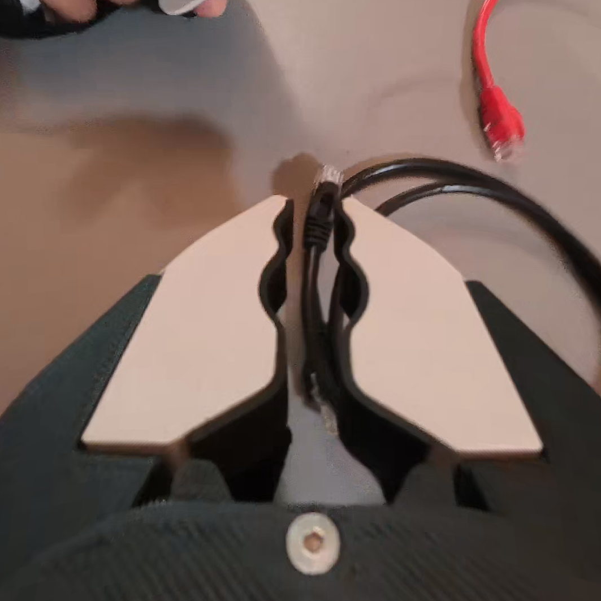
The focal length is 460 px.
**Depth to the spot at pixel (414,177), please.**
About 20.5 cm.

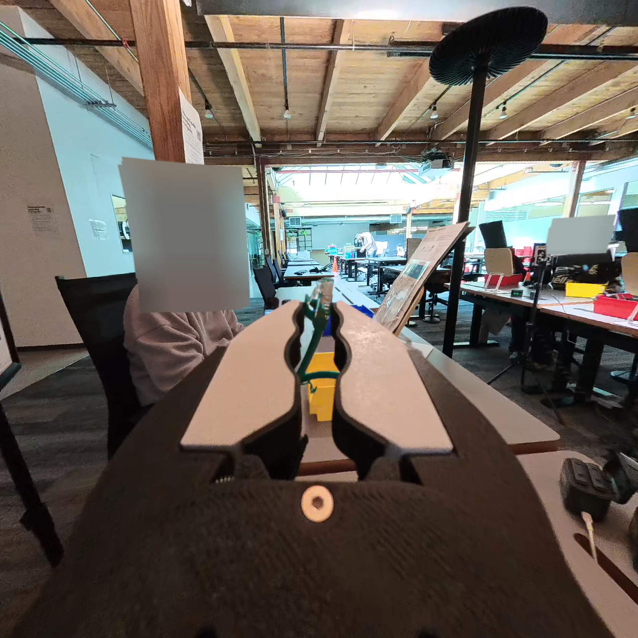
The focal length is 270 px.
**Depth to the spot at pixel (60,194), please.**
About 300.3 cm.

